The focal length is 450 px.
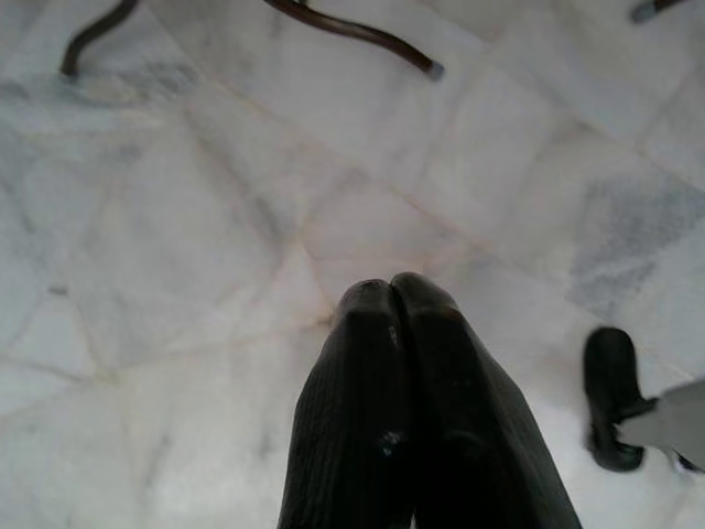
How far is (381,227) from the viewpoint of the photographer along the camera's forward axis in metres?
0.70

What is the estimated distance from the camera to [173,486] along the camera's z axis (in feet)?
2.26

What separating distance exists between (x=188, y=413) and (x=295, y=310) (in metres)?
0.23

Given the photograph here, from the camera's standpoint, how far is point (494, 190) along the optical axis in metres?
0.69

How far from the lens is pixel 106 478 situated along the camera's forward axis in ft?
2.30

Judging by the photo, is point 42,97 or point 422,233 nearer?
point 422,233

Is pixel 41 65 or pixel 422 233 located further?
pixel 41 65

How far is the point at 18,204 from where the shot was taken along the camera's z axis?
2.706 feet

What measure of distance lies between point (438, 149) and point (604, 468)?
521 millimetres

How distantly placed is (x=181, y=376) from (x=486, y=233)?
1.707ft

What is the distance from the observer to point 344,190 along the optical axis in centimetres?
71.4

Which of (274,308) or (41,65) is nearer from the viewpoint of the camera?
(274,308)

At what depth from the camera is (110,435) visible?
708 mm

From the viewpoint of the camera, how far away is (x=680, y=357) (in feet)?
2.10

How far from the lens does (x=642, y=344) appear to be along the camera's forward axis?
0.65 meters

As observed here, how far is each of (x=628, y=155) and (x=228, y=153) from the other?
0.63 m

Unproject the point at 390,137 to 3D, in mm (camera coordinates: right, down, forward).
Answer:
(54, -204, 719)

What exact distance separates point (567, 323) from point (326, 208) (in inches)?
15.71

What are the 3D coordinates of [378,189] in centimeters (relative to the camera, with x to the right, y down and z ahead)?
(3.4, -12.0, 70.8)

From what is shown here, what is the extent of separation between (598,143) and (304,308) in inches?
20.26

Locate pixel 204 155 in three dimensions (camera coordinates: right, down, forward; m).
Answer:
(-0.258, -0.186, 0.765)
